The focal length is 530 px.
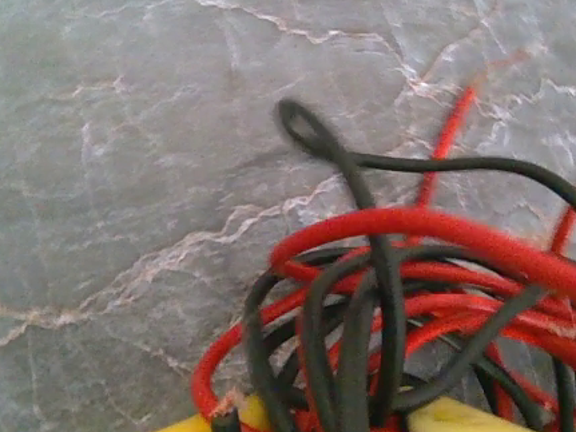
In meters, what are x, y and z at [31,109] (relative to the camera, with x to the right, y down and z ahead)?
(-0.049, -0.021, 0.106)

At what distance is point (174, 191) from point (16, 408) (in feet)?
0.158

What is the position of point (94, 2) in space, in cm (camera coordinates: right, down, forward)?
(-4.0, -4.5, 11.4)

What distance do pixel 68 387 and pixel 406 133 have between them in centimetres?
9.4

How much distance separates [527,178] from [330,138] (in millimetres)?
60

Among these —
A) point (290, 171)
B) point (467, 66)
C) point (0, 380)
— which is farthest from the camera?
point (467, 66)

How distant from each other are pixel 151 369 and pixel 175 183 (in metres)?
0.037

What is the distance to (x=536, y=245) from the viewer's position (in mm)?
138

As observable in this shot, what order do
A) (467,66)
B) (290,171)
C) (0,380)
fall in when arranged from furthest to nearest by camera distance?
(467,66), (290,171), (0,380)

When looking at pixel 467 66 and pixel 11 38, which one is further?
pixel 467 66

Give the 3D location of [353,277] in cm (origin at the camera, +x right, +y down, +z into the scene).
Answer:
(1.1, 1.1, 9.0)

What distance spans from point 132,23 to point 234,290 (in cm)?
6.1

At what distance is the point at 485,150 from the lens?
0.139 metres

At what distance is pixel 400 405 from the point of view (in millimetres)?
76

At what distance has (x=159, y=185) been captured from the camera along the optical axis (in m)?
0.110

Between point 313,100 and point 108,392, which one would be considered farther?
point 313,100

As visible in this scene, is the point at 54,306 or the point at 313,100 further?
the point at 313,100

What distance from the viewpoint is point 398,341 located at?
7.3 cm

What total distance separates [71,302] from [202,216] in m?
0.030

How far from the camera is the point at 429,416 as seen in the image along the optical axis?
0.256ft

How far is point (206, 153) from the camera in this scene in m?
0.115

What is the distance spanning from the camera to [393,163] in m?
0.127

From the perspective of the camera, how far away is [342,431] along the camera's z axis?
0.203 ft
